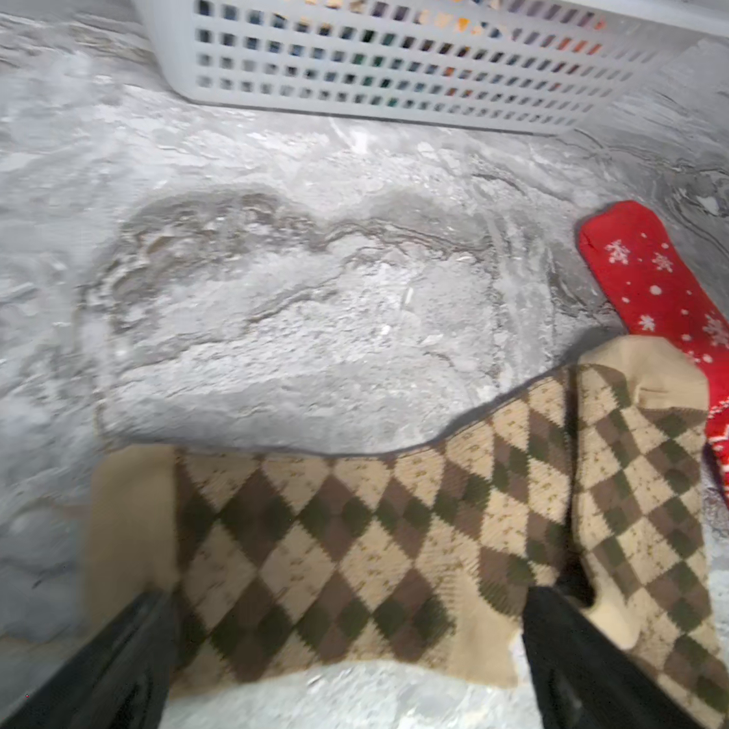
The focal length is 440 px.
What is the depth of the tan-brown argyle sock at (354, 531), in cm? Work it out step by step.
Real size: about 20.6 cm
Opposite edges: (89, 538), (564, 526)
Apparent size = sqrt((564 - 89)^2 + (538 - 526)^2) = 475 px
Depth = focal length * real size / apparent size = 440 * 20.6 / 475 = 19.1 cm
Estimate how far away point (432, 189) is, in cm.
26.9
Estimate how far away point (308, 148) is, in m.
0.252
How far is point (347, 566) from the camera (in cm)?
17.7
